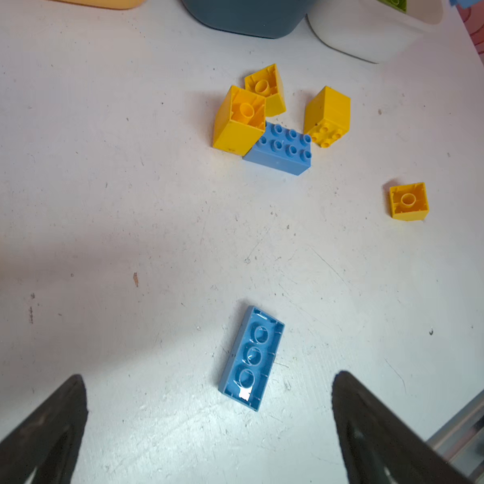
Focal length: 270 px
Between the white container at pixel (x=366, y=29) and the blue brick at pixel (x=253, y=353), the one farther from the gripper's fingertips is the white container.
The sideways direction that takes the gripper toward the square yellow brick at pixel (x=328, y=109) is right.
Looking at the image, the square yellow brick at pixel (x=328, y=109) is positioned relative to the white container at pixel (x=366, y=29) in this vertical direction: down.
